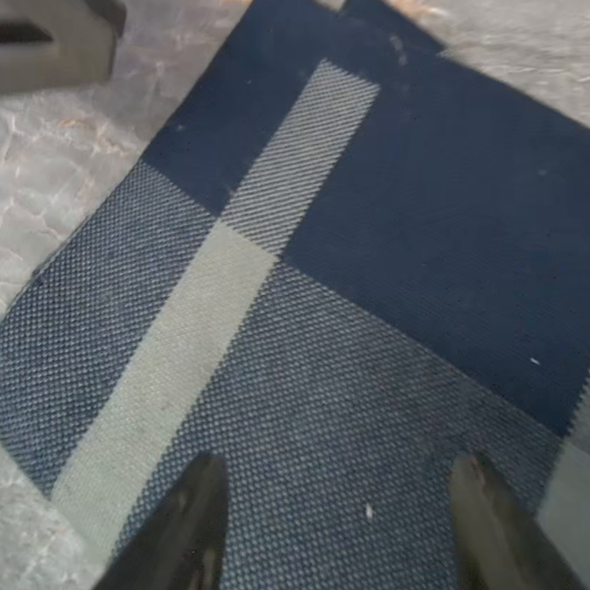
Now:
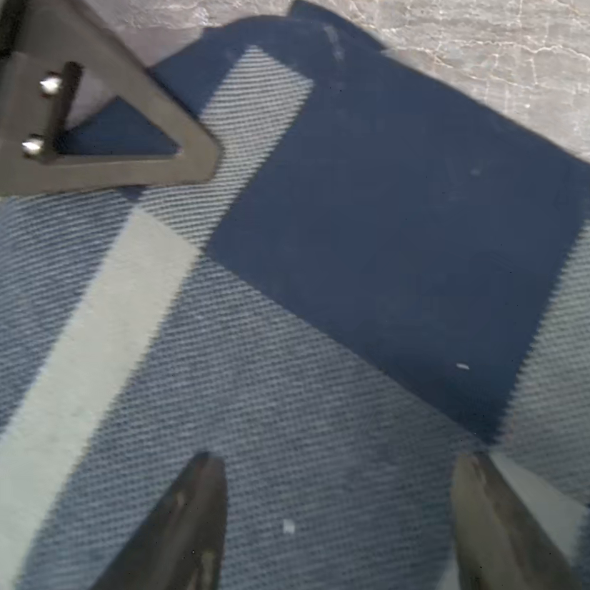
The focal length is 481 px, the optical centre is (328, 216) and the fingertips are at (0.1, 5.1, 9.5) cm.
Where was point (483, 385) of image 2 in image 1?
[555, 379]
